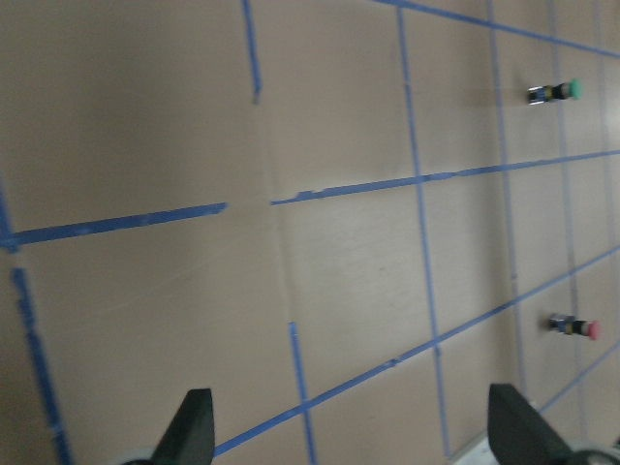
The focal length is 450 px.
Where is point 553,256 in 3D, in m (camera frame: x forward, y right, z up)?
(0.806, 0.431, -0.044)

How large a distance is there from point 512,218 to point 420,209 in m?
0.219

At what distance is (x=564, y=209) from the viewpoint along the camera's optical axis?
0.820m

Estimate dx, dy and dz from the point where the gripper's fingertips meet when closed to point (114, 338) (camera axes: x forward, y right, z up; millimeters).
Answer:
(229, -185, -35)

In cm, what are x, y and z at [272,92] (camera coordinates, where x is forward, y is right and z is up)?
(46.5, -4.3, 14.5)

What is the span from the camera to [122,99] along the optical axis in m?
0.383

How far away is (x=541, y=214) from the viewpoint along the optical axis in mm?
775

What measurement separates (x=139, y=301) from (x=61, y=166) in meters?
0.131

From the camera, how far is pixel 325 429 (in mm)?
529

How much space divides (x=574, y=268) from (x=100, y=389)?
2.735ft

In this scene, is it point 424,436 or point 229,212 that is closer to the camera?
point 229,212

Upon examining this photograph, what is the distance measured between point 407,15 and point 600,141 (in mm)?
559

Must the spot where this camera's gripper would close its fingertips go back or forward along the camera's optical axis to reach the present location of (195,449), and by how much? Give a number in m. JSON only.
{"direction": "back", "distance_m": 0.036}

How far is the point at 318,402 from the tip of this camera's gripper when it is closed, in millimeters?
387

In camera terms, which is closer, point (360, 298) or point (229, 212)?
point (229, 212)

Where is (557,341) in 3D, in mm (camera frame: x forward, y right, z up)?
(832, 453, -204)

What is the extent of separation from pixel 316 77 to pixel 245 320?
0.273 meters

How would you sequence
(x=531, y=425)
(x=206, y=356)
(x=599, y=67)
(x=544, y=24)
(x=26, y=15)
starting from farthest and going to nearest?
(x=599, y=67) → (x=544, y=24) → (x=206, y=356) → (x=26, y=15) → (x=531, y=425)

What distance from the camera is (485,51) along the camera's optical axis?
663 mm

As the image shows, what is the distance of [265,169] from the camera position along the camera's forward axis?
46.5 centimetres

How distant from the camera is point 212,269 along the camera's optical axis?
0.438m

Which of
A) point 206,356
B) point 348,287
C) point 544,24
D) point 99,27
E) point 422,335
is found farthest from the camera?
point 544,24

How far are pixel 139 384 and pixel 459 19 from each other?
23.88 inches

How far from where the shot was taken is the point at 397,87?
565 millimetres

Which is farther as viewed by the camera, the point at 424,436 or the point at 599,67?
the point at 599,67

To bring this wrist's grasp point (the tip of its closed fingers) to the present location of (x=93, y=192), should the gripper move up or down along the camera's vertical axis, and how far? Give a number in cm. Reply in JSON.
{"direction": "up", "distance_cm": 9.1}

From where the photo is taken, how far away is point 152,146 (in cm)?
39.9
